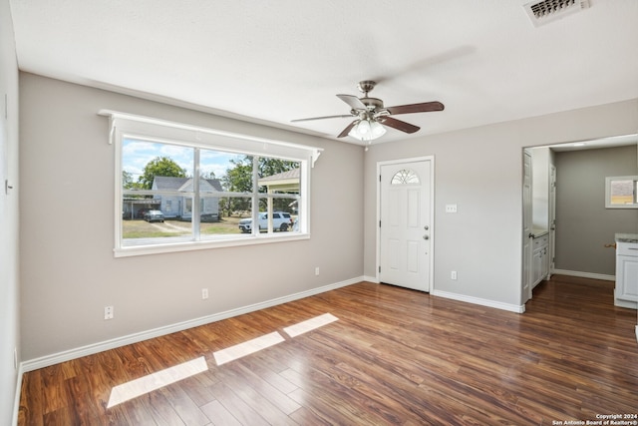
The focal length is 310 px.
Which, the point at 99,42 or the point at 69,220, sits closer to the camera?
the point at 99,42

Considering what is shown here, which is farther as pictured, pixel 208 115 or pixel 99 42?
pixel 208 115

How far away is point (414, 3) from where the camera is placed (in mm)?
1668

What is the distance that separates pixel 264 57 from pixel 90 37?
1.12 metres

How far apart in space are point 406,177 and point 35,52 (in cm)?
449

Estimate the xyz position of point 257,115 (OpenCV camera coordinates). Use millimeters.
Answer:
(-725, -1155, 3672)

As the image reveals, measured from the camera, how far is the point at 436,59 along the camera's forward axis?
90.5 inches

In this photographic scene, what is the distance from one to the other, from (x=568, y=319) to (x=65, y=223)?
5.33 metres

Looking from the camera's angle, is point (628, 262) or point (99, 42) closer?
point (99, 42)

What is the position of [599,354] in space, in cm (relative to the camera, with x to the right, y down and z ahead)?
(251, 127, 278)

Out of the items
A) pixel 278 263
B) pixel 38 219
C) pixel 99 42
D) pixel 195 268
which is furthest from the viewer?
pixel 278 263

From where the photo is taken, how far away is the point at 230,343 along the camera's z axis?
10.0ft

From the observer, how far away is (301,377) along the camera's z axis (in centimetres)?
246

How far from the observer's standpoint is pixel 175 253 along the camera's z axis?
3328 millimetres

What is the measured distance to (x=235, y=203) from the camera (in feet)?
13.0

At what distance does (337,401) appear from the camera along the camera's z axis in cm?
217

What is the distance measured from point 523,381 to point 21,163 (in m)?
4.27

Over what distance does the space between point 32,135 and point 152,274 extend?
5.07 feet

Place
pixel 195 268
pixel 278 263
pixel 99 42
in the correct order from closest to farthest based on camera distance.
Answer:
pixel 99 42, pixel 195 268, pixel 278 263

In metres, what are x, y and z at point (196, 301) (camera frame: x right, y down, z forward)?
(-1.37, 1.00, 3.49)

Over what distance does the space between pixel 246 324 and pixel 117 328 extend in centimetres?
125

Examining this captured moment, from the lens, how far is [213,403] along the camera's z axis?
214 cm

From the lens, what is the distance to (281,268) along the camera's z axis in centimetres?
434
